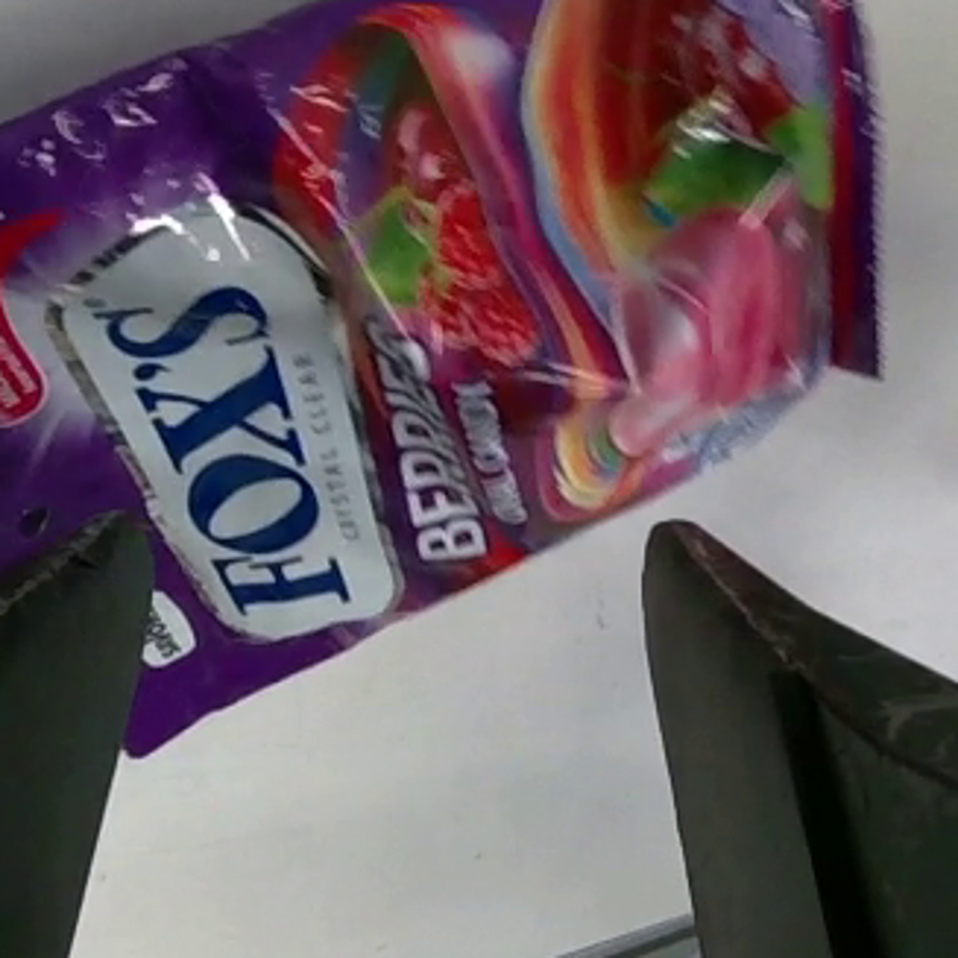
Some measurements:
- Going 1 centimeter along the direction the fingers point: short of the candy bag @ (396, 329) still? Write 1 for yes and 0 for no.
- 1
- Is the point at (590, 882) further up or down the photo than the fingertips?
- down
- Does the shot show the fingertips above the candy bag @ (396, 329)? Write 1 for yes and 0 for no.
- 0
